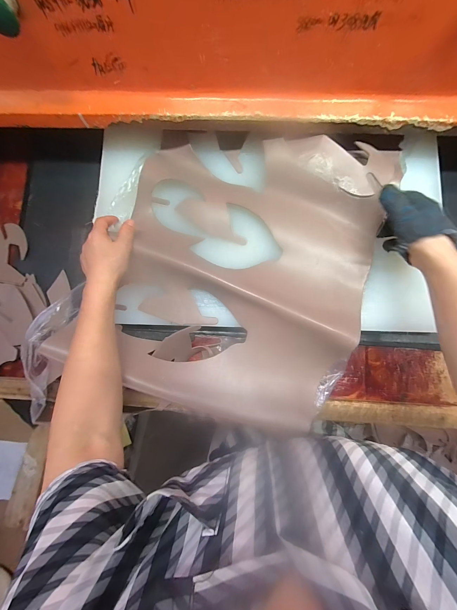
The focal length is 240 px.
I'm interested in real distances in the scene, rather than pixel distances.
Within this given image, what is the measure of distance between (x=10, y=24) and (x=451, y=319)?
601 mm

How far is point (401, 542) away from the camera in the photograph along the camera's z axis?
155 millimetres

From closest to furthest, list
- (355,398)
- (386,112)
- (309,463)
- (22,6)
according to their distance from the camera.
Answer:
(309,463)
(22,6)
(386,112)
(355,398)

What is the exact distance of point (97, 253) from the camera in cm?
33.3

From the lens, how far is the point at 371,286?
0.416 m

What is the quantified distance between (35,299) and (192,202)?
13.51 inches

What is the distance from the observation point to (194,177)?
415mm

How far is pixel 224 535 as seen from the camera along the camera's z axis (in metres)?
0.182

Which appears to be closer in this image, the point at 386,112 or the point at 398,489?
the point at 398,489

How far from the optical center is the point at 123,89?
347mm

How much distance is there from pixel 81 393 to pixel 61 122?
0.417 meters

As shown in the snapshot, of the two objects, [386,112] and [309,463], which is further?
[386,112]

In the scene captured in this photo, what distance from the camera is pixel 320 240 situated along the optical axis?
0.414m

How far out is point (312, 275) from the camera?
1.281 ft

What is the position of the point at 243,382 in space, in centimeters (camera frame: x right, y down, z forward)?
(2.4, 12.2, 38.2)

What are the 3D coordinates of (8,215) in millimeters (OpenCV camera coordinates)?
(-450, -182, 494)

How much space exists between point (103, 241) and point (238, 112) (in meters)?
0.272

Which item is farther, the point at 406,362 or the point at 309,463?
the point at 406,362

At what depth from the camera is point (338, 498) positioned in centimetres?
19.4

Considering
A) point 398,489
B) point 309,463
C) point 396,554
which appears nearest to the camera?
point 396,554

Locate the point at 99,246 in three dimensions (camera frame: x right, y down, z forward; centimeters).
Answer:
(-18.0, -8.2, 33.7)

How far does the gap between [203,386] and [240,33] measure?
45.3cm

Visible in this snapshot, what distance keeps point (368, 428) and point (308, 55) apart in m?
1.250
